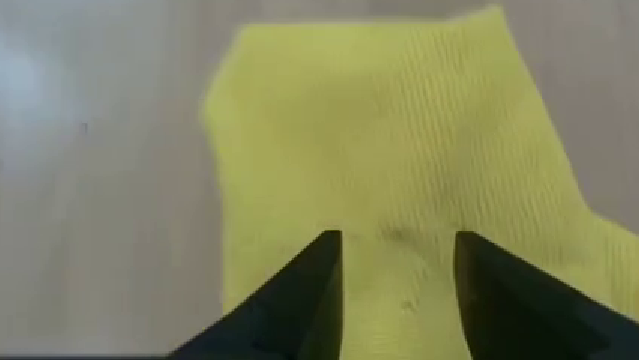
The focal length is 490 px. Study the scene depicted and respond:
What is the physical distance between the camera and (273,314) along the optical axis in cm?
7.0

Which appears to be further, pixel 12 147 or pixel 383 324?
pixel 12 147

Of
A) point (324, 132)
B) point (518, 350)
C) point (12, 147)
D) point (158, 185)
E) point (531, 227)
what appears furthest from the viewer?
point (12, 147)

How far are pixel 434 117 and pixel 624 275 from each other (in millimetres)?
73

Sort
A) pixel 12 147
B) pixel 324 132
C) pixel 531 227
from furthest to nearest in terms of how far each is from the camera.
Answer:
1. pixel 12 147
2. pixel 324 132
3. pixel 531 227

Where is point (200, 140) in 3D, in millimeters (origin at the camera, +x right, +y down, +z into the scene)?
(-49, -17, 208)

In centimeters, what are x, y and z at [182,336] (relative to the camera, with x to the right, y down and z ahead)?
(-5.3, 6.0, 19.3)

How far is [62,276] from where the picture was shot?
214 millimetres

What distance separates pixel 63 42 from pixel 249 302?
0.22 m

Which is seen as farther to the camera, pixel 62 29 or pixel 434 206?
pixel 62 29

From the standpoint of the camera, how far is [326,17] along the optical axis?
0.20m

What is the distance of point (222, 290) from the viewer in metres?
0.19

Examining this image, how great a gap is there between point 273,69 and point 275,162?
3.3cm

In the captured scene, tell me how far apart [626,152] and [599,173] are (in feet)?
0.04

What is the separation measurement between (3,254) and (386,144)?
18.1 cm

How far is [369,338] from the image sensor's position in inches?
6.13

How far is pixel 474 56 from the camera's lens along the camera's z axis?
0.504 ft

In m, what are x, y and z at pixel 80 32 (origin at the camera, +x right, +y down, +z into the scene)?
(-0.113, -0.070, 0.240)

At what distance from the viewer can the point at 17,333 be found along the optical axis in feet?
0.70

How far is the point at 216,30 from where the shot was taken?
0.22 m

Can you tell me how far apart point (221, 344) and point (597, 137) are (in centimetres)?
15.3

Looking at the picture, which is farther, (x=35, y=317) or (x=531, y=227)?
(x=35, y=317)

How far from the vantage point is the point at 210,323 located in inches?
7.50
